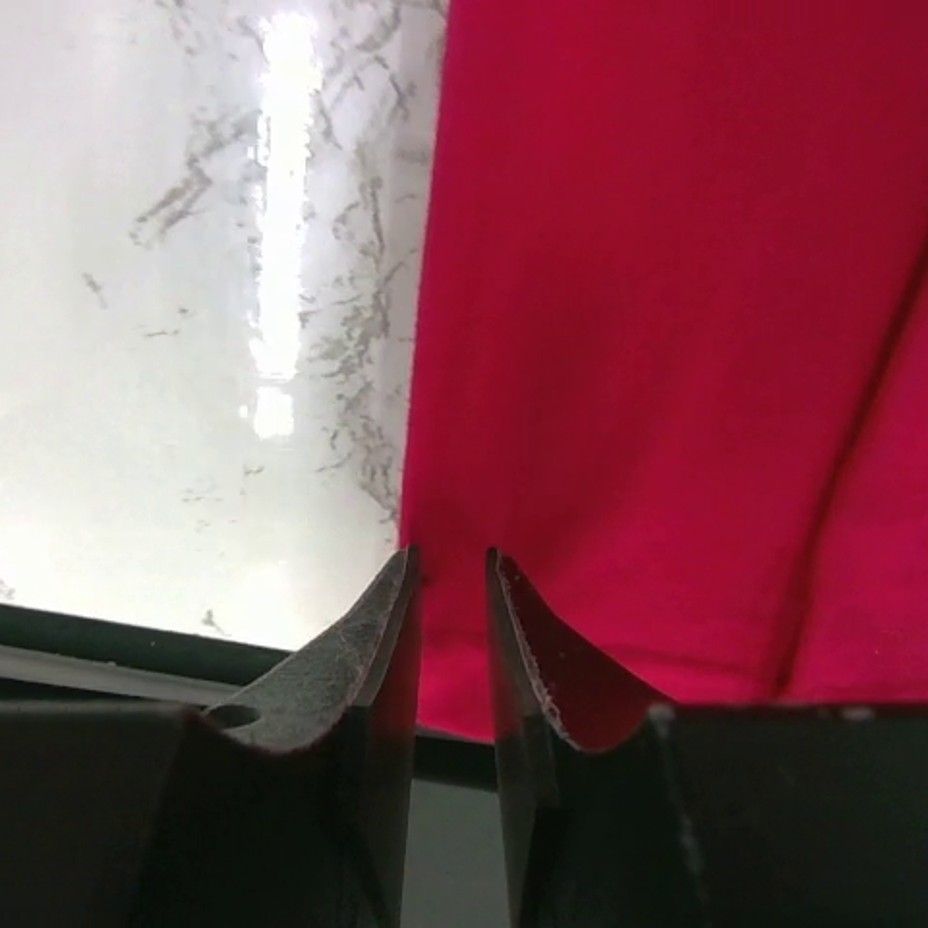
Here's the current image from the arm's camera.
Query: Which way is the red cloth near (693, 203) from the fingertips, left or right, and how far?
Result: 4.2cm right to line up with the red cloth near (693, 203).
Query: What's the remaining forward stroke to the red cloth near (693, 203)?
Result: Still 3.5cm.
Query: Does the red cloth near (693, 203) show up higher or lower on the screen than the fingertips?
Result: The red cloth near (693, 203) is higher in the picture.
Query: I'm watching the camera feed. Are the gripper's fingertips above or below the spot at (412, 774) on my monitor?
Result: In the photo, the gripper's fingertips are above the spot at (412, 774).
